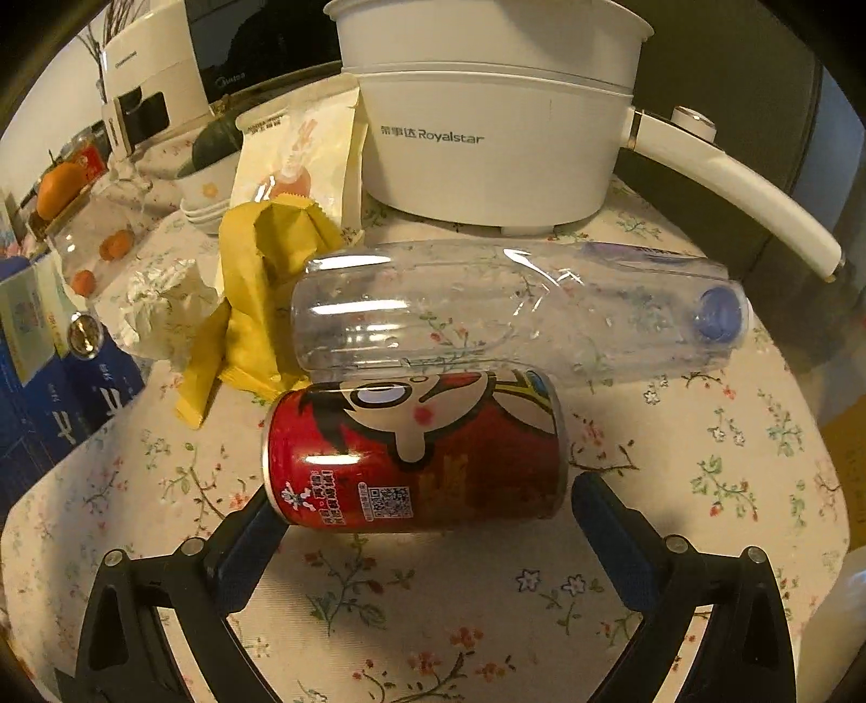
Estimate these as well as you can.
Question: Could the gripper sweep through the whole right half of the photo and hit the yellow wrapper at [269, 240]?
Answer: no

Question: To push the yellow wrapper off the nearer of the photo's left and right edges, which side of it do I poke, right or left?
Answer: right

